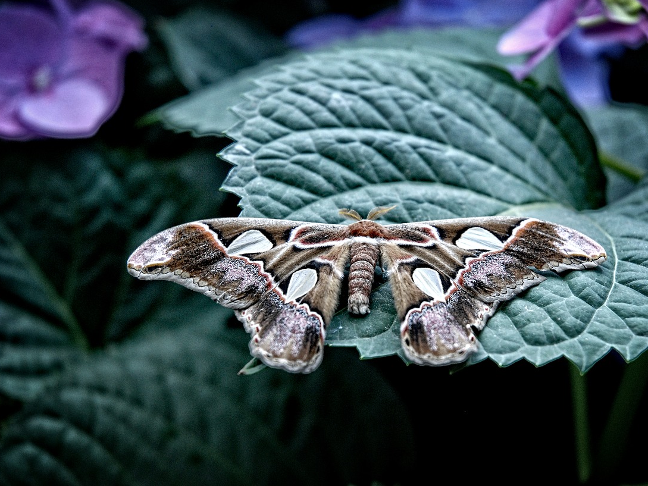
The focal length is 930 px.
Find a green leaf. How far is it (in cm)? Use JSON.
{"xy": [421, 42], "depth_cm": 32.6}
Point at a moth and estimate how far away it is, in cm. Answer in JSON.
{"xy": [322, 257], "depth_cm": 22.4}
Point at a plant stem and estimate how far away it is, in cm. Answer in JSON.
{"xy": [623, 413], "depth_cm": 27.3}
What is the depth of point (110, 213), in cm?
33.1
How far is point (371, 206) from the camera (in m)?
0.23
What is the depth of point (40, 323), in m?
0.32
